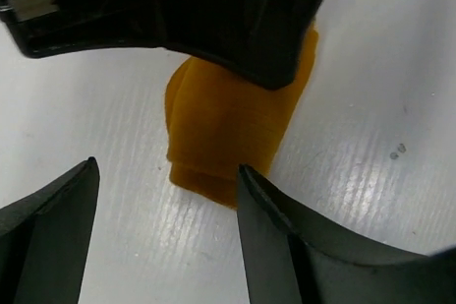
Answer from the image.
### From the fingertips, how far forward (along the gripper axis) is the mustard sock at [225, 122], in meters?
Roughly 0.029 m ahead of the tips.

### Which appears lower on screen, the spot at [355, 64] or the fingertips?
The fingertips are lower in the picture.

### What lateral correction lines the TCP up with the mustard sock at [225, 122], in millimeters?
Maybe 25 mm right.

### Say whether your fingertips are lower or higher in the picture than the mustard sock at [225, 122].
The fingertips are lower in the picture.

